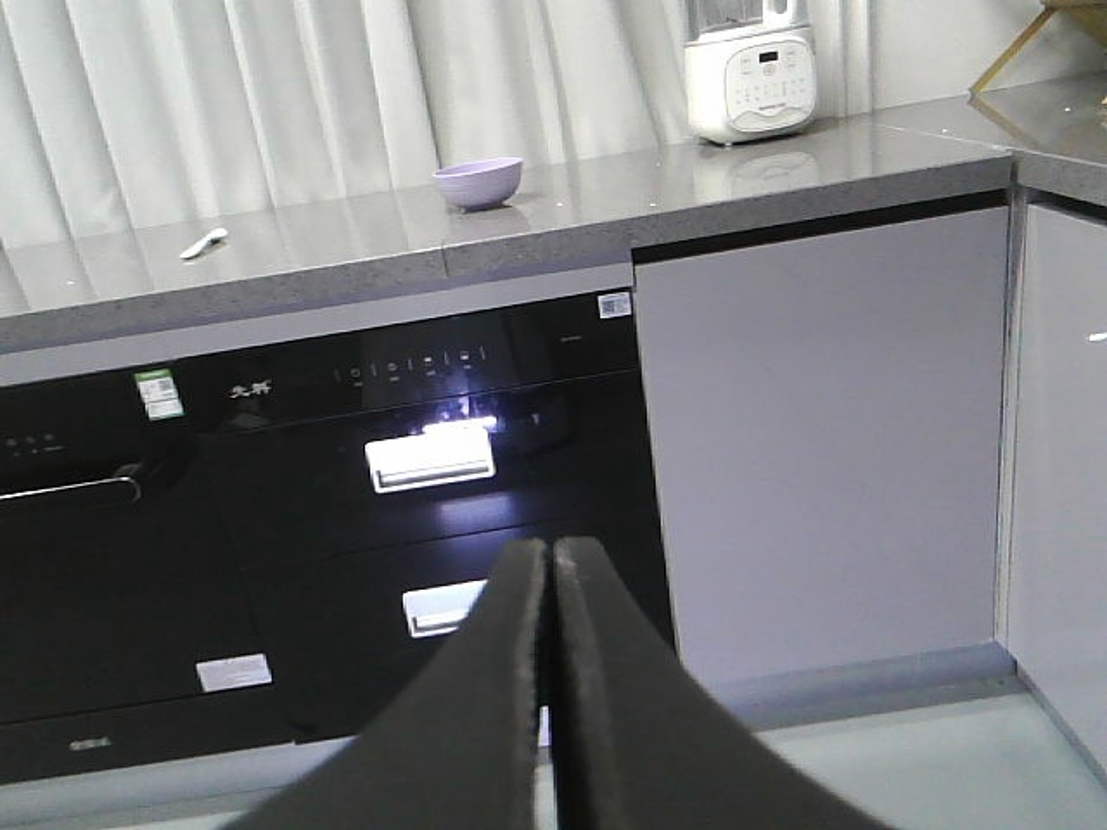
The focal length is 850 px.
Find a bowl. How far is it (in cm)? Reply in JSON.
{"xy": [474, 185], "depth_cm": 119.7}
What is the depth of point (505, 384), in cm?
110.9
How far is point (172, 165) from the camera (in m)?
1.628
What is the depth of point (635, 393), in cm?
111.8
